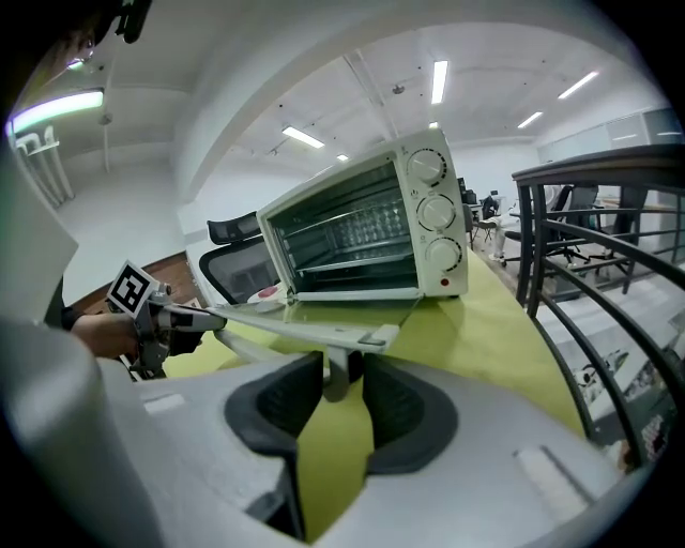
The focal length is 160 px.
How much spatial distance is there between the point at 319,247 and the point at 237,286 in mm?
495

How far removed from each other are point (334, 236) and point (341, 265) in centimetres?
24.2

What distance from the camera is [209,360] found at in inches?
10.63

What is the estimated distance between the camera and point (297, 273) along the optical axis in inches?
17.53

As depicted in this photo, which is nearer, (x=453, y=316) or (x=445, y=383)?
(x=445, y=383)

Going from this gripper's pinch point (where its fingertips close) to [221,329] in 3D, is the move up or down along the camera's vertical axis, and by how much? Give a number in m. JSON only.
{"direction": "down", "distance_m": 0.039}

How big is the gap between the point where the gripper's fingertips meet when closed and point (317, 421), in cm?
10.7

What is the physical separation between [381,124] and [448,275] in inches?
202.20

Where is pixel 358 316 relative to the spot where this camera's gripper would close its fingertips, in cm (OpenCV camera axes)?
(3.3, 3.3, 20.4)

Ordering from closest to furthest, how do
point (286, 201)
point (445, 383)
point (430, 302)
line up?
point (445, 383) < point (430, 302) < point (286, 201)

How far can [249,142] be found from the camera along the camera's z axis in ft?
8.071

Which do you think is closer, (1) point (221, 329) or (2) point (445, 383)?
(2) point (445, 383)

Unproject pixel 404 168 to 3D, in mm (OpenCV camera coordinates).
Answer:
(83, -147, 196)

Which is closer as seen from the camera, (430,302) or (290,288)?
(430,302)

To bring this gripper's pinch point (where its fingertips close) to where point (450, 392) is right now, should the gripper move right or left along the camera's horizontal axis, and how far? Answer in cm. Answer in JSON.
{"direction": "right", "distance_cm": 5.4}

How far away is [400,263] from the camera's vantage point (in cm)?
32.7

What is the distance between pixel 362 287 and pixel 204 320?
0.988ft

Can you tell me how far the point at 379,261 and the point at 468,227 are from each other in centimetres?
263.8

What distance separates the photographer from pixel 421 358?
17.5cm

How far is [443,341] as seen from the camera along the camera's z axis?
0.606 feet

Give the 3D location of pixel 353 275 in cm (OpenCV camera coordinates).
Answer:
(2.2, 0.7, 39.2)

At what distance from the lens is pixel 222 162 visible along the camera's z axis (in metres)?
2.330

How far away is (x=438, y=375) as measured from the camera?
68mm

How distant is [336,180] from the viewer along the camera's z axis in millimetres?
257

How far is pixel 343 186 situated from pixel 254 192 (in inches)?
146.82

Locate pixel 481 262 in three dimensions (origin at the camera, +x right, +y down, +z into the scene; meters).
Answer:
(0.360, -0.026, 0.350)

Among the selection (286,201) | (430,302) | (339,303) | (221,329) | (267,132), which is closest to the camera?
(221,329)
